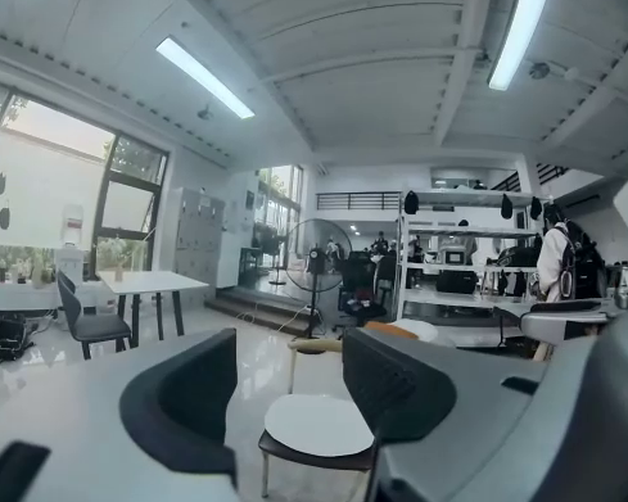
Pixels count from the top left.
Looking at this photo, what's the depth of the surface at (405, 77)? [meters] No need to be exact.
1.74 meters.

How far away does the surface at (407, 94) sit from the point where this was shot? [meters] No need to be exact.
2.03 meters.

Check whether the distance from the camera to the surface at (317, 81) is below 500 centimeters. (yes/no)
Yes.

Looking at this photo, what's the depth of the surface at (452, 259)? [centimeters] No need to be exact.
247 centimeters.

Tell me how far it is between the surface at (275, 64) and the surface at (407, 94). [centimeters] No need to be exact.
175 centimeters.

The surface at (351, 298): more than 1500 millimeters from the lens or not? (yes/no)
Yes.

